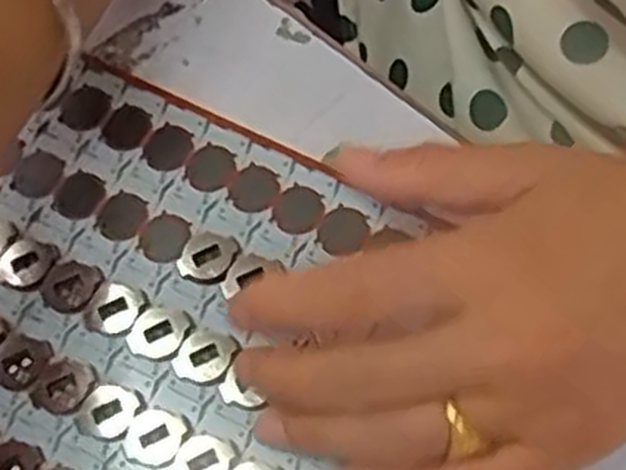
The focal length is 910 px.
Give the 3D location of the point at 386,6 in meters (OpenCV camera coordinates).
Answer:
(0.035, -0.103, 0.422)

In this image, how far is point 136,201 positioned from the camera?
332 millimetres

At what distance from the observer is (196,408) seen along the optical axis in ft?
0.975

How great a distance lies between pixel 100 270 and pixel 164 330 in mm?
34

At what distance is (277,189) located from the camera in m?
0.326

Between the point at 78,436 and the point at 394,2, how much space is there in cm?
23.6

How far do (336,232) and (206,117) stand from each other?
0.218 ft

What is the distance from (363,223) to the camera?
12.44 inches

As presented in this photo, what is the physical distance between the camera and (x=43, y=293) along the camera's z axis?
32.0 centimetres

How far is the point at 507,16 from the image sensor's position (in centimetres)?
32.7

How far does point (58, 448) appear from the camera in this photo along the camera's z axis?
0.297 m

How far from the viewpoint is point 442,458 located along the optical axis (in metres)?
0.247

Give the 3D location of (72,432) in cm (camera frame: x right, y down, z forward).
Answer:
(-7.6, 6.4, 29.9)

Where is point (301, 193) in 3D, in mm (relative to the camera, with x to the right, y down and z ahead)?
(-3, -14, 323)

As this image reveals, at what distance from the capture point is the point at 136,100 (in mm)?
348

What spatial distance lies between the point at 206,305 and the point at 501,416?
0.114 meters
